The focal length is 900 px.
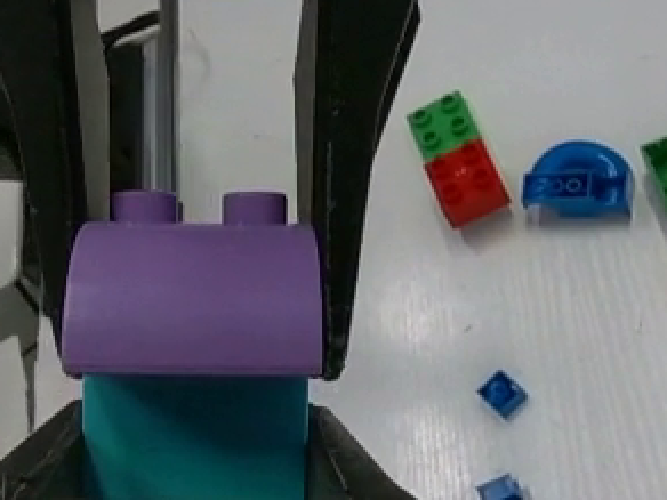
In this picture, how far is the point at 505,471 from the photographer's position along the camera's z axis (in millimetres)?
414

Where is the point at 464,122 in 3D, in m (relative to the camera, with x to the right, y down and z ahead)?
(0.068, -0.066, 0.488)

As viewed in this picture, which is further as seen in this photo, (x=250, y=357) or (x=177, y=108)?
(x=177, y=108)

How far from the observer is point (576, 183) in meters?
0.441

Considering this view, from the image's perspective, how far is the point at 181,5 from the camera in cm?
63.6

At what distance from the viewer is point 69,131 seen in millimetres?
120

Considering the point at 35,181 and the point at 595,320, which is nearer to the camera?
the point at 35,181

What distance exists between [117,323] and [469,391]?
0.345 meters

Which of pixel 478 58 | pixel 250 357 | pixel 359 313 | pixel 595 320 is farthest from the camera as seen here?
pixel 478 58

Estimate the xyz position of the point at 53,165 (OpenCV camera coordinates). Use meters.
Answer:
(-0.038, -0.012, 0.120)

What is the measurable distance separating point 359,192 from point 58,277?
0.044 m

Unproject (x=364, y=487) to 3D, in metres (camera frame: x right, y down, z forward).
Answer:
(0.004, 0.028, 0.104)

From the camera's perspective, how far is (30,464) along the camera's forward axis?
107 mm

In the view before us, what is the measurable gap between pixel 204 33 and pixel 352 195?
1.686ft

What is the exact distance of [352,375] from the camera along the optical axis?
46.2 cm

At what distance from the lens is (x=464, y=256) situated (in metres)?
0.467

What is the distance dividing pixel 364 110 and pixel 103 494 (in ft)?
0.216

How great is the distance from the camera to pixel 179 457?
0.411 feet

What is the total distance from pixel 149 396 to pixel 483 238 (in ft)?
1.184

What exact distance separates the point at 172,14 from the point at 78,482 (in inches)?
21.76

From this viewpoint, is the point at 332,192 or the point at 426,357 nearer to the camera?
the point at 332,192

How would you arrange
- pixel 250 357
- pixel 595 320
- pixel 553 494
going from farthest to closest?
pixel 595 320, pixel 553 494, pixel 250 357

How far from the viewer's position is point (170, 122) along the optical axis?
1.931 ft
